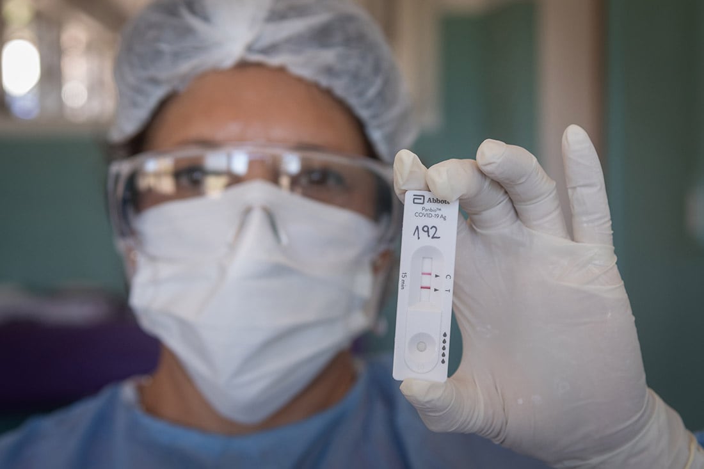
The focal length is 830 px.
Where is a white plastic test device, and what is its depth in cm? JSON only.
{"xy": [425, 286], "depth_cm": 31.7}
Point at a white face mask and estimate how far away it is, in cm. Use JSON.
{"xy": [254, 290], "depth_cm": 41.9}
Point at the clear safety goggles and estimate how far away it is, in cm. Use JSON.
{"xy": [243, 167], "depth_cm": 44.0}
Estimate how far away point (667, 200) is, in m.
0.57
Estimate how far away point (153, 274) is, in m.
0.45
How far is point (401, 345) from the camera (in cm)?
31.7
